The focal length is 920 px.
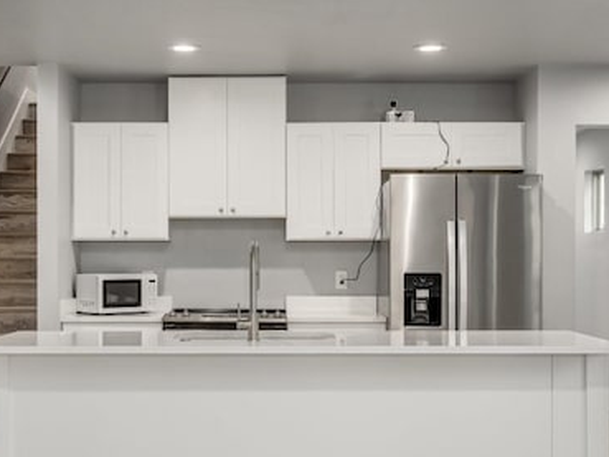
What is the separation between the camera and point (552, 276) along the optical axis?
5.44 m

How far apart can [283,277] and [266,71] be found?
1359mm

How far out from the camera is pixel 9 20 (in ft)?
14.4

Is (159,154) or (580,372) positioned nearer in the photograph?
(580,372)

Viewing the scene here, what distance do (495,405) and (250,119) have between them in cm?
266

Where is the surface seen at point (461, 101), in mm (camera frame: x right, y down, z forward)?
(1039, -842, 6095)

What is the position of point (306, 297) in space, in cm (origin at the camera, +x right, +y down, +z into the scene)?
(1, 46, 602)

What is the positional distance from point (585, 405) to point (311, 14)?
211 centimetres

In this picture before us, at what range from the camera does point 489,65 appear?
5516 millimetres

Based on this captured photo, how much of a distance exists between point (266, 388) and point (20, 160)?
175 inches

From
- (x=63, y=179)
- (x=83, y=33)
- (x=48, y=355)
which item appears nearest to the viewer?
(x=48, y=355)

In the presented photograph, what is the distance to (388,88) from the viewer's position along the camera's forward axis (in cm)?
608

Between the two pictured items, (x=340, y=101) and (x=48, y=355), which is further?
(x=340, y=101)

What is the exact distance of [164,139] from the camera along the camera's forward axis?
5.65m

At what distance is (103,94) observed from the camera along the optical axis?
605 cm

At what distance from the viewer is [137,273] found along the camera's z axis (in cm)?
598

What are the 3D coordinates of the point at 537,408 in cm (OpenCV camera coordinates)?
(94, 72, 368)

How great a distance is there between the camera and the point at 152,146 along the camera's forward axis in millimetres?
5652

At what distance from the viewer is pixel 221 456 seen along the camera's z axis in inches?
145

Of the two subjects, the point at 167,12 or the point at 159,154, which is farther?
the point at 159,154

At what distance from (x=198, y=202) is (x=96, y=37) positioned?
130cm

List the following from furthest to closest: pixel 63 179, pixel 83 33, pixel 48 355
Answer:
pixel 63 179, pixel 83 33, pixel 48 355

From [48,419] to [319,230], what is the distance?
8.06 ft
